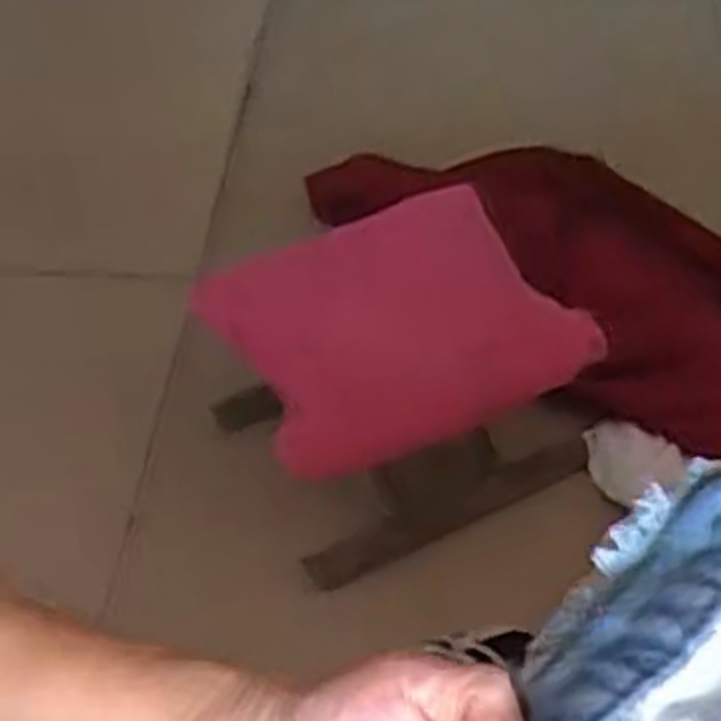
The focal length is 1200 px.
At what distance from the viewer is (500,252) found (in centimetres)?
102.8

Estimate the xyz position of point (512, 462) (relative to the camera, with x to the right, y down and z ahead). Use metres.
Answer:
(0.136, 0.091, 1.074)

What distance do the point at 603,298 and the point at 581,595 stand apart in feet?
2.457

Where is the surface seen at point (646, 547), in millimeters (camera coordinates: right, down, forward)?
(94, 61, 391)

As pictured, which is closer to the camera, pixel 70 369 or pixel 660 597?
pixel 660 597

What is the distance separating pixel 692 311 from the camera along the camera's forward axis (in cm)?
112.4

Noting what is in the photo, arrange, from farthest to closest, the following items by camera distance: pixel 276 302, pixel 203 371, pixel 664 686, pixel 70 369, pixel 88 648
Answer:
pixel 70 369 → pixel 203 371 → pixel 276 302 → pixel 88 648 → pixel 664 686

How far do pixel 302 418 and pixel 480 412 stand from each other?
0.148 meters

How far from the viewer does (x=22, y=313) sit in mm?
1348

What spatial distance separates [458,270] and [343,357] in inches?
4.98

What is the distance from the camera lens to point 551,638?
0.377 m

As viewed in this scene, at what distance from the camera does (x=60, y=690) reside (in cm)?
37.0

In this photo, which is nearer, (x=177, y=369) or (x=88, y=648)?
(x=88, y=648)

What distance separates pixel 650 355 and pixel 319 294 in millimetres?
329

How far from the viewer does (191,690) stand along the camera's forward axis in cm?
37.9

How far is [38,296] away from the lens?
1.318 meters

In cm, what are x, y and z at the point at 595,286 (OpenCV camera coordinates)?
(21.9, -6.9, 111.0)

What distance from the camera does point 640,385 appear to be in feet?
3.525

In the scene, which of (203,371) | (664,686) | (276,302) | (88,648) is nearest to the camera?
(664,686)

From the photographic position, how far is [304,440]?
98.1 cm

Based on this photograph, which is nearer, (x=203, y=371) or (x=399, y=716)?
(x=399, y=716)

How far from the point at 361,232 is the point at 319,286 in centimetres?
8.0

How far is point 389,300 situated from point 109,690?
612mm
